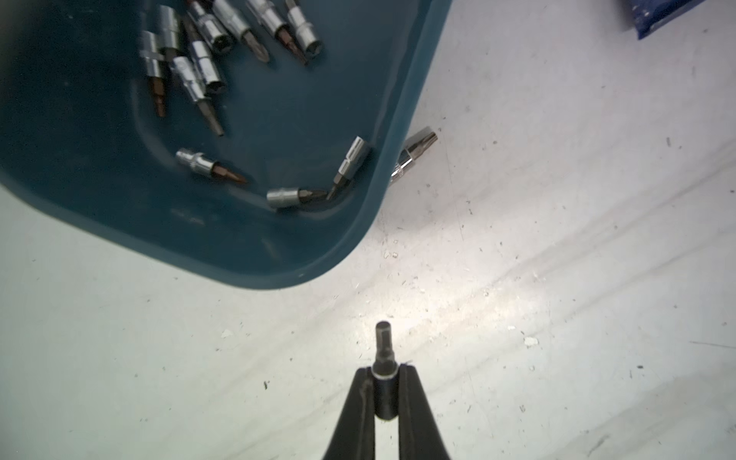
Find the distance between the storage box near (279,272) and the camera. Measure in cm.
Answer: roughly 9.7 centimetres
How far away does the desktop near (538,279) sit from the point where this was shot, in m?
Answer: roughly 0.153 metres
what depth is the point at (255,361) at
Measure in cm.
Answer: roughly 17.8 centimetres
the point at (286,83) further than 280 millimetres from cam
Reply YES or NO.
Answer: NO
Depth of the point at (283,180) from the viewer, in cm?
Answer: roughly 14.8 centimetres
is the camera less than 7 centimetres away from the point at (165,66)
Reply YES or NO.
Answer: NO
